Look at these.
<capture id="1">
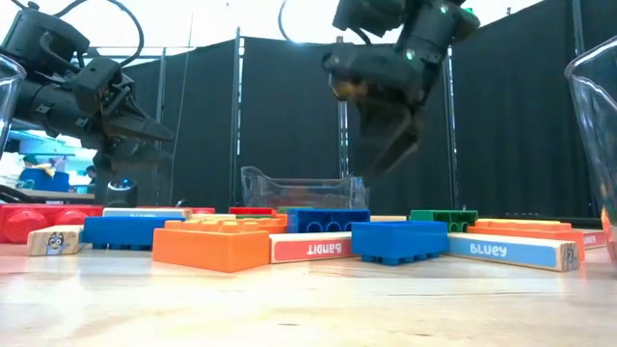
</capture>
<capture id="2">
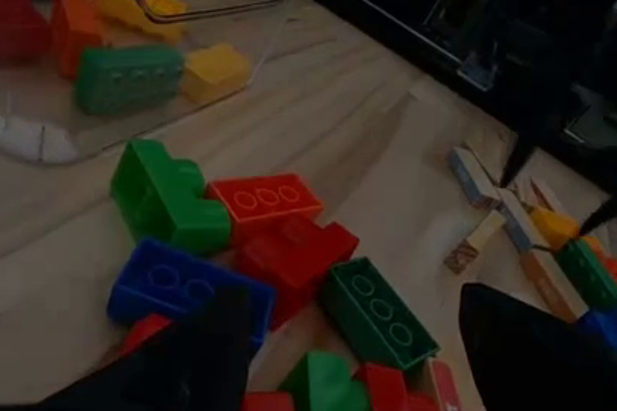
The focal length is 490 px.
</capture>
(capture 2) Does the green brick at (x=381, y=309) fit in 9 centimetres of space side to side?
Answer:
yep
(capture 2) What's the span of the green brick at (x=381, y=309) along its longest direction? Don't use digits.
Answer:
seven centimetres
